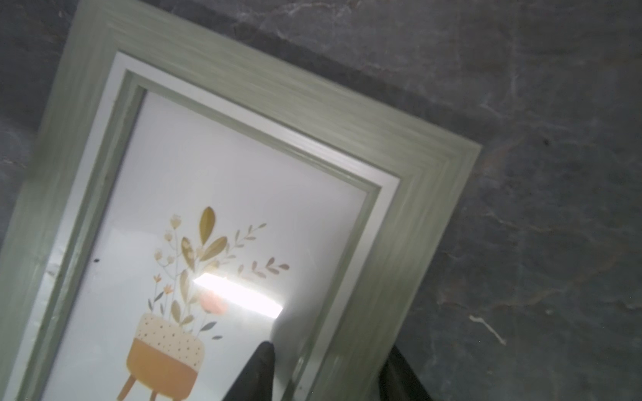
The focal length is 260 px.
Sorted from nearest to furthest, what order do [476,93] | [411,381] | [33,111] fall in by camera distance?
1. [411,381]
2. [476,93]
3. [33,111]

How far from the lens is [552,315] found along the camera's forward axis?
88 millimetres

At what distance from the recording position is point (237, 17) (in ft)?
0.351

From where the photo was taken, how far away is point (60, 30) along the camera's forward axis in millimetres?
122

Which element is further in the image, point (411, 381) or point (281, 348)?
point (281, 348)

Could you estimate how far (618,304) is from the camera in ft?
0.277

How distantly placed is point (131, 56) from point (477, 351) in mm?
161

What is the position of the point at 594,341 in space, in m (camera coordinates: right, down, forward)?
(0.095, 0.046, 0.086)

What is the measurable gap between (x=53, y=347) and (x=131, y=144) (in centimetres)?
9.0

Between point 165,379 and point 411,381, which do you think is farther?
point 165,379

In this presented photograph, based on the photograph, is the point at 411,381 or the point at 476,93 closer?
the point at 411,381

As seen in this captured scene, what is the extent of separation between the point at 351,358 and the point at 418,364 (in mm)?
28

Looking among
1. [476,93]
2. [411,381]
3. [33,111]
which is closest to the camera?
[411,381]

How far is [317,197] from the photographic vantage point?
0.096 m

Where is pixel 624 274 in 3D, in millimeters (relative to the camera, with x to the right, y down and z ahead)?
(104, 23, 84)

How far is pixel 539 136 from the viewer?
8.8 cm

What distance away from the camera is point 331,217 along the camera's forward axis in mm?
96

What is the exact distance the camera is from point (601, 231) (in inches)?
3.36

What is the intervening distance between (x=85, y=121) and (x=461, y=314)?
15.6 cm

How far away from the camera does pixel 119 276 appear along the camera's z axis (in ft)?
0.352

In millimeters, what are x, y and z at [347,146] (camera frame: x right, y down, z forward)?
(9, -17, 89)

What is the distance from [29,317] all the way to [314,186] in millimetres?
127

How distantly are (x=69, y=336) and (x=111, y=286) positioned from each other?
3.1 cm
